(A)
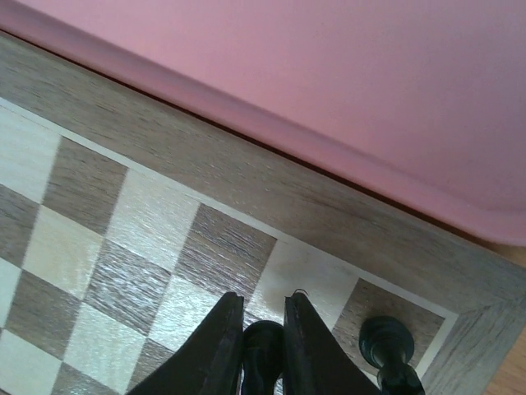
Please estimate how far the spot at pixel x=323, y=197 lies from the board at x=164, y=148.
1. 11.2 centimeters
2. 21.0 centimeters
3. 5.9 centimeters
3.
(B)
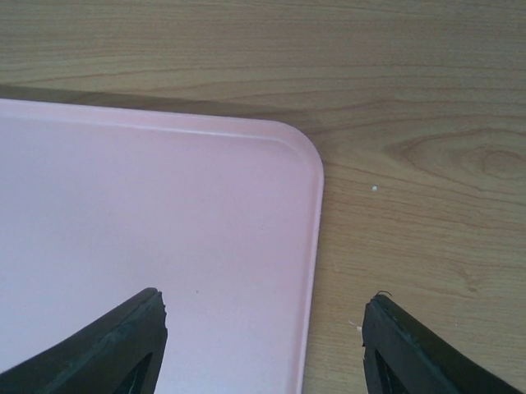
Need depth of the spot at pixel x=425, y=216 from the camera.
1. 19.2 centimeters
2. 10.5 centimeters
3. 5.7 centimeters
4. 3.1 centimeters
1.
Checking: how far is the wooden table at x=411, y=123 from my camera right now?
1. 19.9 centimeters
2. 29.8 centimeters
1.
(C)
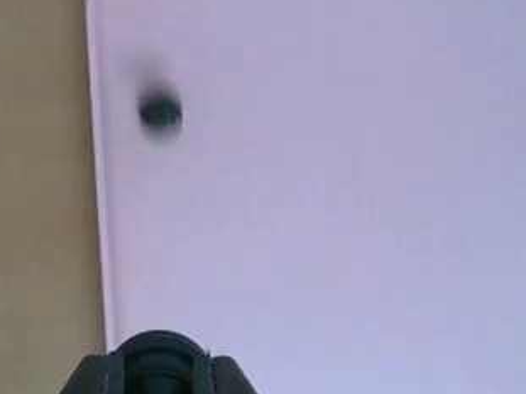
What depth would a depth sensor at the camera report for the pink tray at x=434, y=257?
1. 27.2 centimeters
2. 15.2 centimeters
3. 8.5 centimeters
1.
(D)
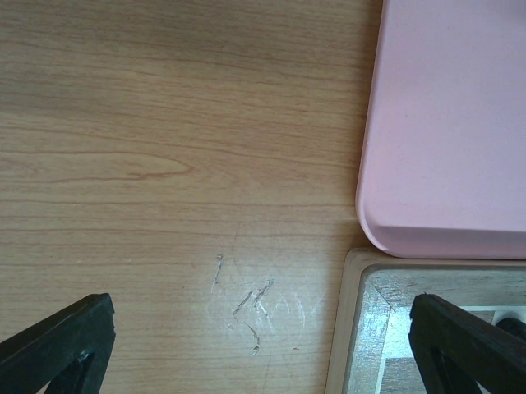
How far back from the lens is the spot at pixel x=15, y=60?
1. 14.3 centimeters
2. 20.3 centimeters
1.
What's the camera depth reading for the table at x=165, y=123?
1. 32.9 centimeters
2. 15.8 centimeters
2.
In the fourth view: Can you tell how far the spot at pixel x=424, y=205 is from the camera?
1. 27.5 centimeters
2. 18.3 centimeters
2.
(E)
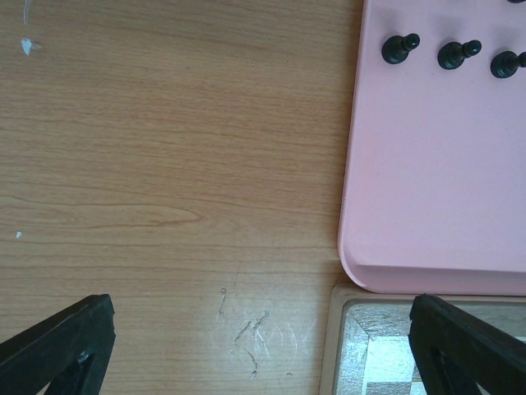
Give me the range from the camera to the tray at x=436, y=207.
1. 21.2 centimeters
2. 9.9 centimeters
1.
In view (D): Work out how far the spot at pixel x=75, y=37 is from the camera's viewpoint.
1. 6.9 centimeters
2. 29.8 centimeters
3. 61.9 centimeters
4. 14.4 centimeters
4.
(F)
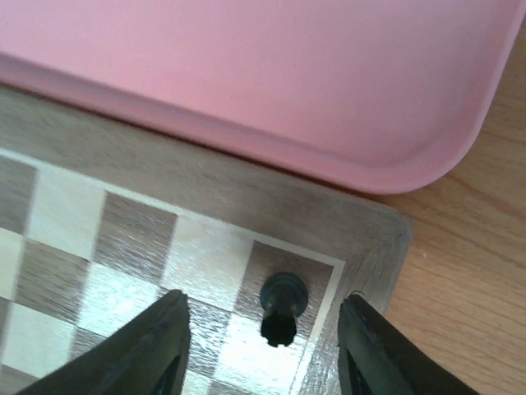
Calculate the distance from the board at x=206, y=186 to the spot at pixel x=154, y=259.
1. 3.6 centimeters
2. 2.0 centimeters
1.
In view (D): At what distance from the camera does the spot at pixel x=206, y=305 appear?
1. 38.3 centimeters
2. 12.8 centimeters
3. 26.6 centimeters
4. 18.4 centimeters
4.
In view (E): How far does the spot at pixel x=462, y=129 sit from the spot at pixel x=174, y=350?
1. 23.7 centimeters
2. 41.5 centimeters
1.
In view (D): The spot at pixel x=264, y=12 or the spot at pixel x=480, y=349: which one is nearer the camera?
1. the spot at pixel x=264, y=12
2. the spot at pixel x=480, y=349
2.
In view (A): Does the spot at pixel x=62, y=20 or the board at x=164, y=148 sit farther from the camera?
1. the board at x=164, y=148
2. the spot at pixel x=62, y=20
2.
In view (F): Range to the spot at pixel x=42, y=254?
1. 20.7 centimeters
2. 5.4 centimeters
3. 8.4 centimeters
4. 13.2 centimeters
4.
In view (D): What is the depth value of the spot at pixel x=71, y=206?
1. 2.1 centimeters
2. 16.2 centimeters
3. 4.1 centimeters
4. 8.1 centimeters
2.
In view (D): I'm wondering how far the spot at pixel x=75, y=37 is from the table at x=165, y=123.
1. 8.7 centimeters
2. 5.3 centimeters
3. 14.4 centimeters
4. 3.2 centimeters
2.
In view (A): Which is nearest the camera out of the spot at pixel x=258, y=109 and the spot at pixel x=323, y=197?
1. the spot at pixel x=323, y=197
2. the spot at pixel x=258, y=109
1.
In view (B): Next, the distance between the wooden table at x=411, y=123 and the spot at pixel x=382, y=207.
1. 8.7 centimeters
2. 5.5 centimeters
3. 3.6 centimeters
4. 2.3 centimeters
2.
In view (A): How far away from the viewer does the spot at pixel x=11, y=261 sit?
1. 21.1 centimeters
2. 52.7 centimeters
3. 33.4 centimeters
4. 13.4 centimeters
4.
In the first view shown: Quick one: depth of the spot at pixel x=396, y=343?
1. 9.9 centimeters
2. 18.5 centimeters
1.
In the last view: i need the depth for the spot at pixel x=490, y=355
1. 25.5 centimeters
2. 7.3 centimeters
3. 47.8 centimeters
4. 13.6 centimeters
4.
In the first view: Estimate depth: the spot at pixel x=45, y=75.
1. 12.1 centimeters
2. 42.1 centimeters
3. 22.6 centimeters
1.
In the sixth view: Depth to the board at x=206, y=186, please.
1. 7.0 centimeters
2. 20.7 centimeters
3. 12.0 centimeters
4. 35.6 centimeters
3.
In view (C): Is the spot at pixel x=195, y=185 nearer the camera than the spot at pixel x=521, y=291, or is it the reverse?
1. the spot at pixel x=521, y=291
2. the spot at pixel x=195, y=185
2.
